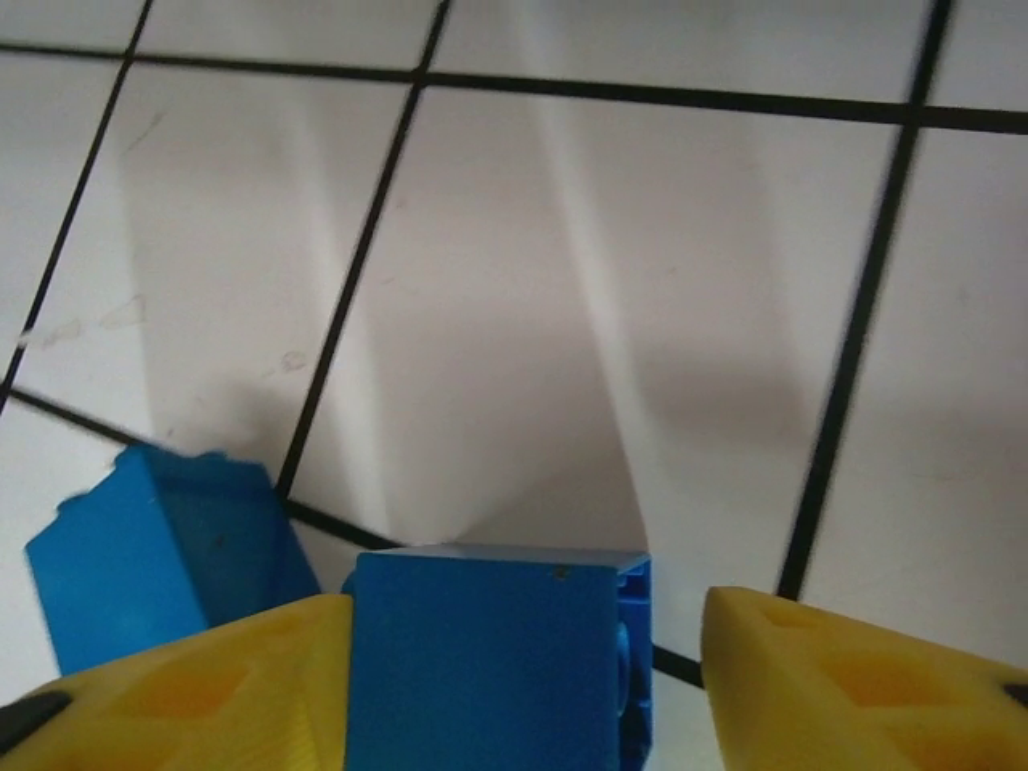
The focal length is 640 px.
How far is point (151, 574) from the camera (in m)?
0.10
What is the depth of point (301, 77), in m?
0.16
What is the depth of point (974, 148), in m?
0.10
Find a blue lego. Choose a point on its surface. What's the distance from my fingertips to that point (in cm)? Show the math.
Where the fingertips would meet: at (527, 626), depth ≈ 9.3 cm
Blue lego: at (501, 659), depth ≈ 8.2 cm
Ahead = object depth - fingertip depth = 8.2 - 9.3 = -1.1 cm
Right of the fingertips ≈ -0.4 cm
Down from the fingertips ≈ 0.0 cm
Distance = sqrt(ahead^2 + right^2 + down^2) = sqrt((-1.1)^2 + (-0.4)^2 + 0.0^2) = 1.2 cm
